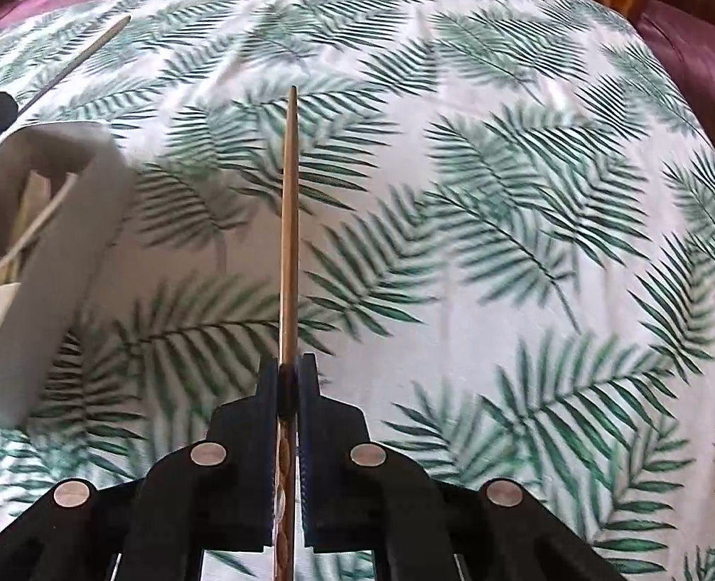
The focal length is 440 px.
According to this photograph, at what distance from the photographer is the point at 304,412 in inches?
3.80

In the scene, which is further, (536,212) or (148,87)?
(148,87)

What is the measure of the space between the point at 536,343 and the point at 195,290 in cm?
19.2

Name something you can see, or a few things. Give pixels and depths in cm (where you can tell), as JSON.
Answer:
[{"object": "wooden chopstick", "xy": [288, 237]}, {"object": "leaf-print worktop", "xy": [503, 180], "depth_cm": 28.2}, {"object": "grey utensil tray", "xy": [6, 272], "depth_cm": 21.7}]

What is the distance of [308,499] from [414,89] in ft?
1.097

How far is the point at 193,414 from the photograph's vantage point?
0.202 metres

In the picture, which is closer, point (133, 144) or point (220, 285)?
point (220, 285)

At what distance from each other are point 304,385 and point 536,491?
14.6 centimetres

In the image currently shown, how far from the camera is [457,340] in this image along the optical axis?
0.224 metres

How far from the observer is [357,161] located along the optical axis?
29.0cm

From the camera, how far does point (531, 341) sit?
22.3 cm

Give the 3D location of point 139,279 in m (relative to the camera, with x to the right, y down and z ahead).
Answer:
(-0.131, -0.005, 0.242)

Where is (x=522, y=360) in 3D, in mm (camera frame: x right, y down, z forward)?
(87, 37, 218)

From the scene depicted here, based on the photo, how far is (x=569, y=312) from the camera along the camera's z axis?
0.231 metres

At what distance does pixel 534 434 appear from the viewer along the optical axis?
0.648ft

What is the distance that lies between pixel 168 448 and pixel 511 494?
17.4 centimetres

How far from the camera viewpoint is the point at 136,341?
22.1 centimetres

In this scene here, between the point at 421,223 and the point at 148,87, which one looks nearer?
the point at 421,223
